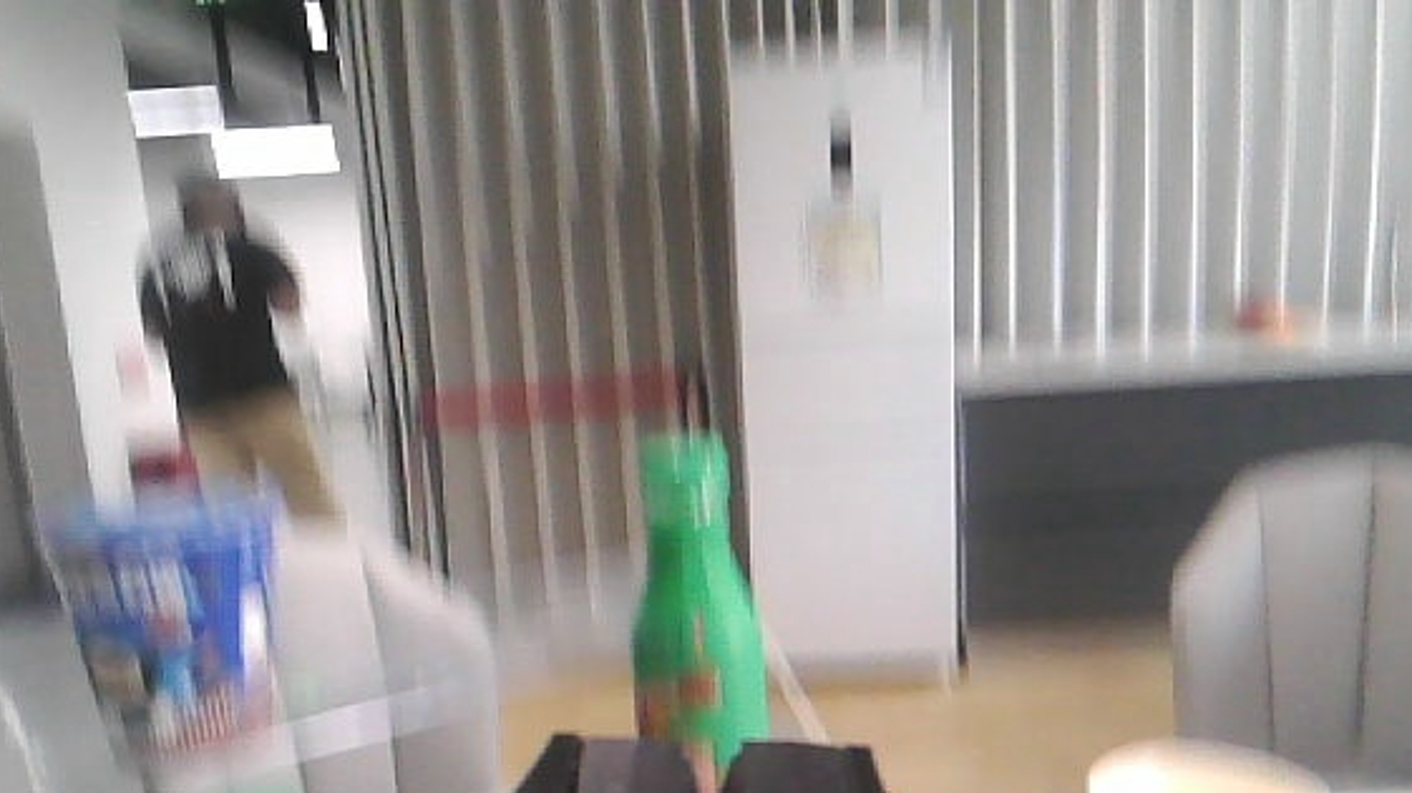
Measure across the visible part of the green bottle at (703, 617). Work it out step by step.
True size ≈ 5.9 cm
Edge pixels: (636, 624), (754, 613)
Size in the image = √((754 − 636)² + (624 − 613)²) = 119 px
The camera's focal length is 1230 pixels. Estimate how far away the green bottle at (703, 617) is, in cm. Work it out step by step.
Depth = focal length × true size ÷ size in the image = 1230 × 5.9 ÷ 119 = 61.0 cm
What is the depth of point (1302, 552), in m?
1.722
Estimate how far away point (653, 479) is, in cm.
63.4
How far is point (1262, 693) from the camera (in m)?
1.700
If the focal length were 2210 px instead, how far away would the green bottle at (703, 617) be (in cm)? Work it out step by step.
Depth = focal length × true size ÷ size in the image = 2210 × 5.9 ÷ 119 = 109.6 cm
